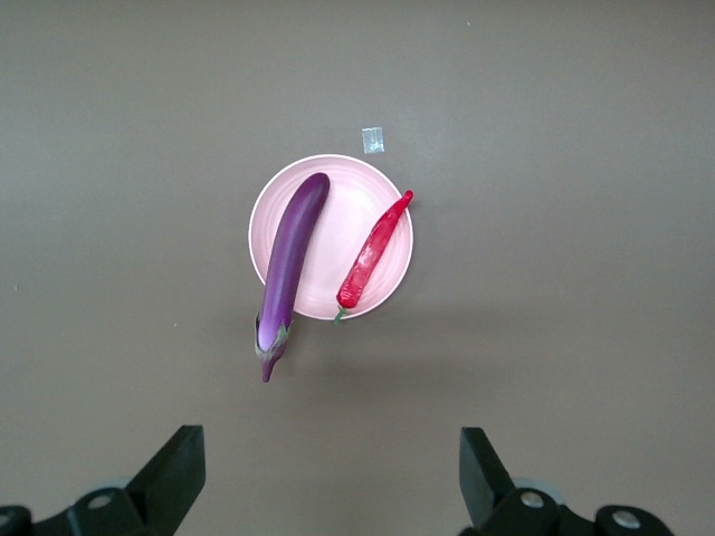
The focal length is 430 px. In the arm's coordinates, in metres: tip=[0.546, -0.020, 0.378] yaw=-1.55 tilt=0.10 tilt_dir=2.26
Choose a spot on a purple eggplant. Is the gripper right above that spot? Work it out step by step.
Purple eggplant: at (298, 220)
Going straight down, the gripper lands at: (375, 280)
Offset right in the image: about -0.083 m
Offset up in the image: about 0.074 m
Image right, in the arm's axes = (cos(yaw), sin(yaw)) = (cos(-1.55), sin(-1.55)) = (0.021, -1.000)
Image up, in the arm's axes = (-sin(yaw), cos(yaw)) = (1.000, 0.021)
Move = offset right * image right + offset up * image up = -0.083 * (0.021, -1.000) + 0.074 * (1.000, 0.021) = (0.072, 0.085) m
Goal = tip + move = (0.546, -0.020) + (0.072, 0.085) = (0.618, 0.065) m
Length of the move = sqrt(0.072^2 + 0.085^2) = 0.111 m
Lined up (within 0.02 m)? 0.111 >= 0.02, so no
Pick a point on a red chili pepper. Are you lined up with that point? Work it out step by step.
Red chili pepper: at (373, 248)
Going straight down, the gripper lands at: (375, 280)
Offset right in the image: about 0.000 m
Offset up in the image: about 0.039 m
Image right, in the arm's axes = (cos(yaw), sin(yaw)) = (cos(-1.55), sin(-1.55)) = (0.021, -1.000)
Image up, in the arm's axes = (-sin(yaw), cos(yaw)) = (1.000, 0.021)
Move = offset right * image right + offset up * image up = 0.000 * (0.021, -1.000) + 0.039 * (1.000, 0.021) = (0.039, 0.001) m
Goal = tip + move = (0.546, -0.020) + (0.039, 0.001) = (0.585, -0.019) m
Length of the move = sqrt(0.039^2 + 0.001^2) = 0.039 m
Lined up (within 0.02 m)? 0.039 >= 0.02, so no
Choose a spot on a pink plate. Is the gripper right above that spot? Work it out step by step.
Pink plate: at (361, 195)
Going straight down, the gripper lands at: (375, 280)
Offset right in the image: about -0.015 m
Offset up in the image: about 0.100 m
Image right, in the arm's axes = (cos(yaw), sin(yaw)) = (cos(-1.55), sin(-1.55)) = (0.021, -1.000)
Image up, in the arm's axes = (-sin(yaw), cos(yaw)) = (1.000, 0.021)
Move = offset right * image right + offset up * image up = -0.015 * (0.021, -1.000) + 0.100 * (1.000, 0.021) = (0.100, 0.017) m
Goal = tip + move = (0.546, -0.020) + (0.100, 0.017) = (0.646, -0.003) m
Length of the move = sqrt(0.100^2 + 0.017^2) = 0.101 m
Lined up (within 0.02 m)? 0.101 >= 0.02, so no
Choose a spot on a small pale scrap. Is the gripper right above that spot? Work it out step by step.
Small pale scrap: at (373, 144)
Going straight down, the gripper lands at: (375, 280)
Offset right in the image: about 0.000 m
Offset up in the image: about 0.161 m
Image right, in the arm's axes = (cos(yaw), sin(yaw)) = (cos(-1.55), sin(-1.55)) = (0.021, -1.000)
Image up, in the arm's axes = (-sin(yaw), cos(yaw)) = (1.000, 0.021)
Move = offset right * image right + offset up * image up = 0.000 * (0.021, -1.000) + 0.161 * (1.000, 0.021) = (0.161, 0.003) m
Goal = tip + move = (0.546, -0.020) + (0.161, 0.003) = (0.707, -0.017) m
Length of the move = sqrt(0.161^2 + 0.003^2) = 0.161 m
Lined up (within 0.02 m)? 0.161 >= 0.02, so no
